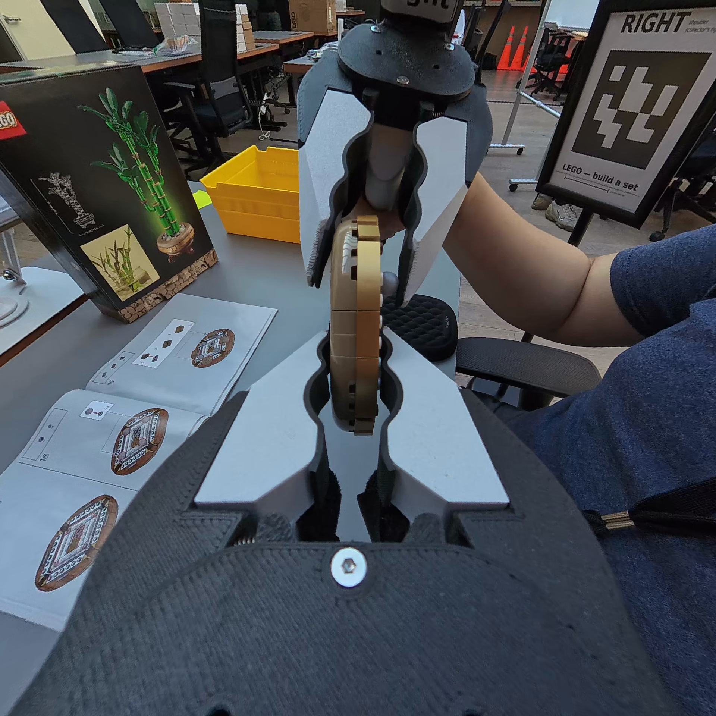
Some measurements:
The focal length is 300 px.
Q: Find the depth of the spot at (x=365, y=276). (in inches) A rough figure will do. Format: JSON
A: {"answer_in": 4}
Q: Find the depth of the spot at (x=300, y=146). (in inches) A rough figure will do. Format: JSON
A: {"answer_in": 5}
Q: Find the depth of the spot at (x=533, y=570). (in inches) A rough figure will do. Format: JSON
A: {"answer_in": 2}
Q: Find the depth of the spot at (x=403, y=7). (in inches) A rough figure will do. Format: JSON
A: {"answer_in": 6}
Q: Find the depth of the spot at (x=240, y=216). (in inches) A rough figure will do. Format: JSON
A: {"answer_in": 23}
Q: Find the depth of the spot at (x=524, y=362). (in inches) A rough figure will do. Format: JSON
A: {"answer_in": 19}
